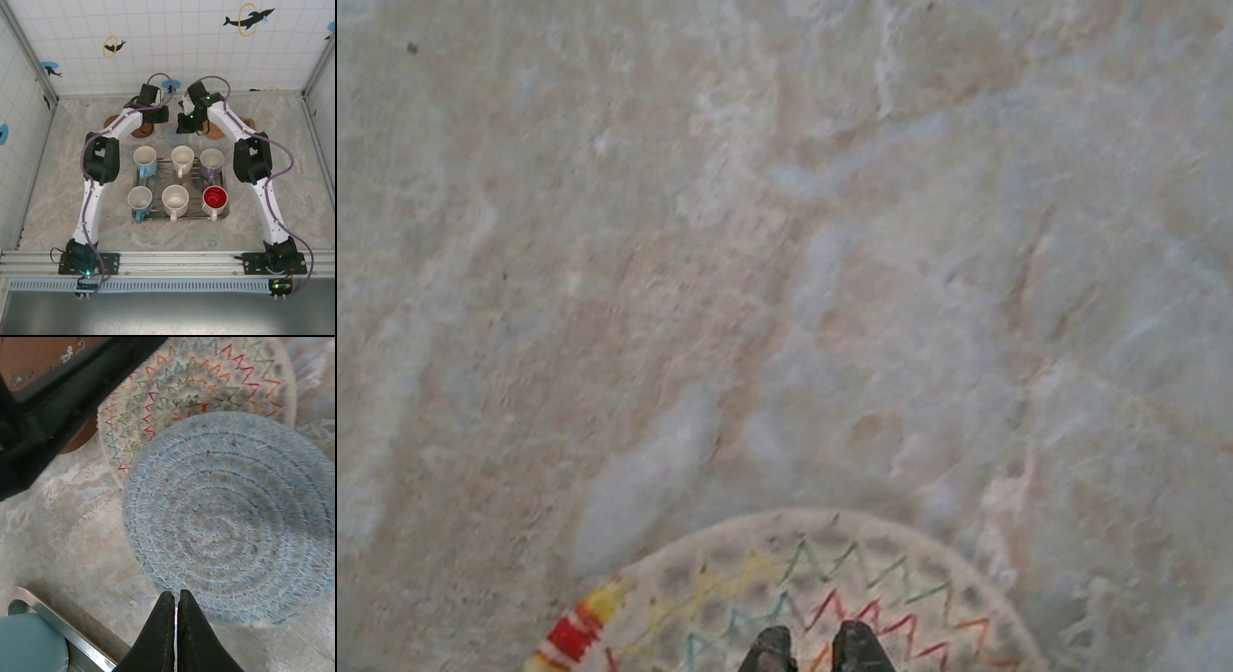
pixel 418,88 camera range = 142 mm
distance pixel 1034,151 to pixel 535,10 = 107 mm
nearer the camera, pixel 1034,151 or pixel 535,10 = Pixel 535,10
